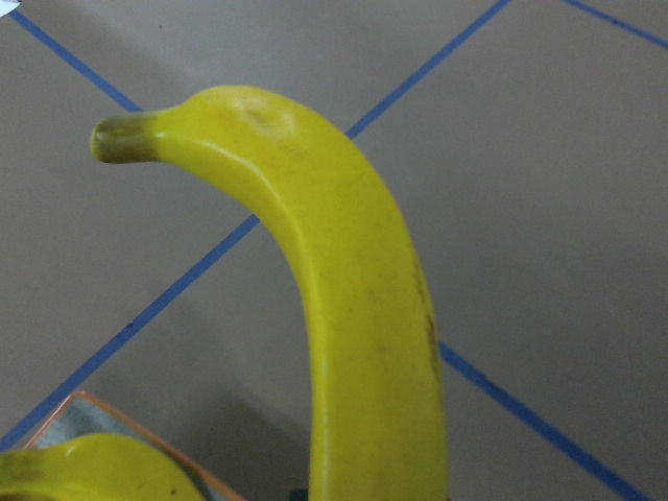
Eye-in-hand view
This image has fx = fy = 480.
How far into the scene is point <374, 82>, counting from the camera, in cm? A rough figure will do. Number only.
46
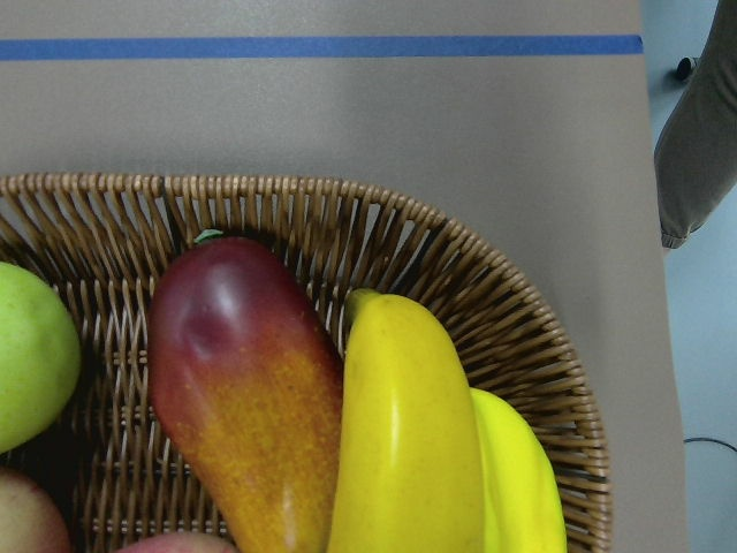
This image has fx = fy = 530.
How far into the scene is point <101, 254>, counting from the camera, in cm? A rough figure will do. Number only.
22
